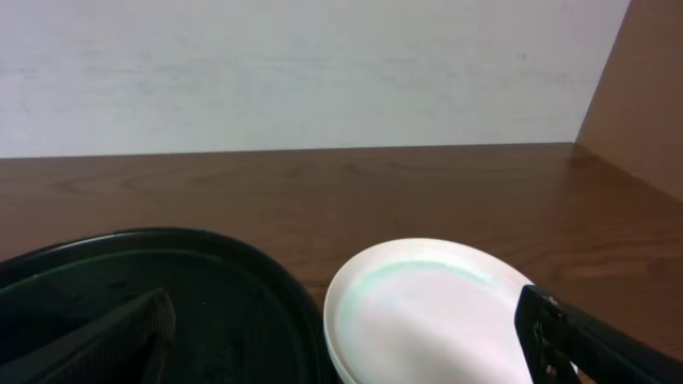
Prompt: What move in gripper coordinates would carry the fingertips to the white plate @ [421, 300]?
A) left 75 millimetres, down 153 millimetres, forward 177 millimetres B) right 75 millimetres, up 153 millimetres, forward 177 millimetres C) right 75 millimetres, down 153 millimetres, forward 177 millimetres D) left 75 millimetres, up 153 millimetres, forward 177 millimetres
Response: C)

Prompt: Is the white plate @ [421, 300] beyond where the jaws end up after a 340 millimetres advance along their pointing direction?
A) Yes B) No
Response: B)

